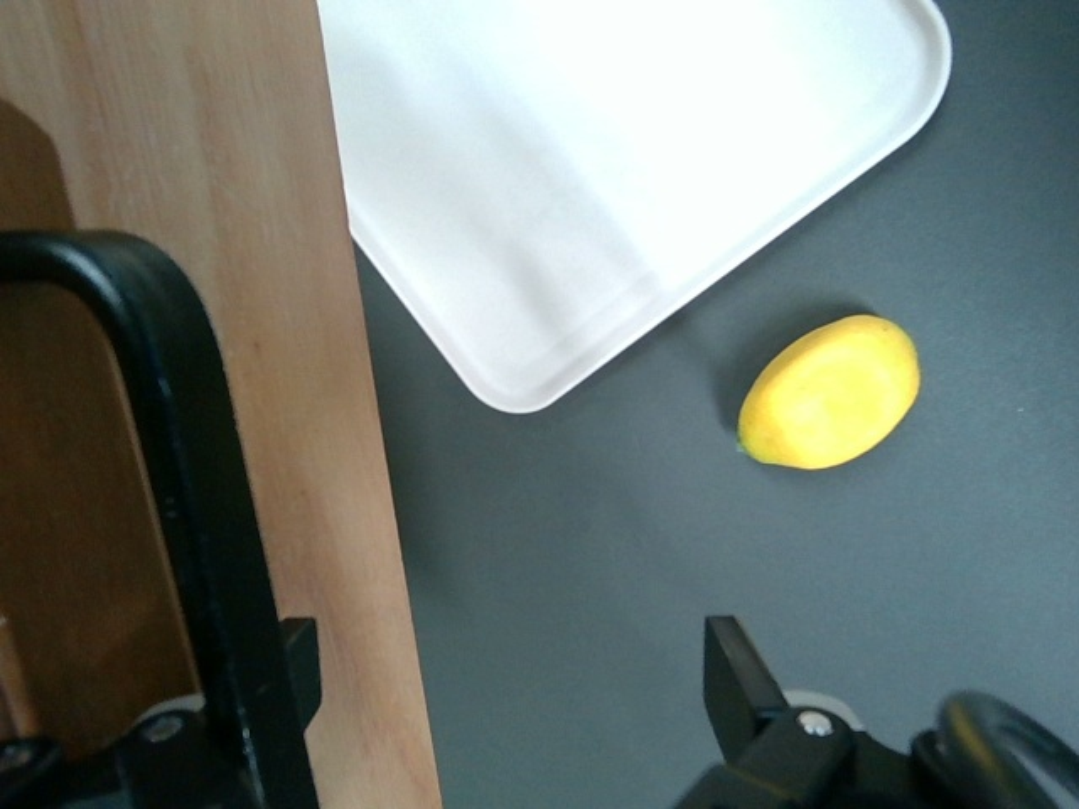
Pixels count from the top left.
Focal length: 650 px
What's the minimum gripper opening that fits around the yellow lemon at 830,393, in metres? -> 0.057 m
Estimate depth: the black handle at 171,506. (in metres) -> 0.083 m
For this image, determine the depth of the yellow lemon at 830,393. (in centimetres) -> 27.6 cm
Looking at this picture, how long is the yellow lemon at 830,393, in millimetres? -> 80 mm
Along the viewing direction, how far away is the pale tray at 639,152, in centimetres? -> 30.7 cm
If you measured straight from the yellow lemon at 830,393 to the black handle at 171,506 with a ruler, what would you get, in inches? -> 10.1 in
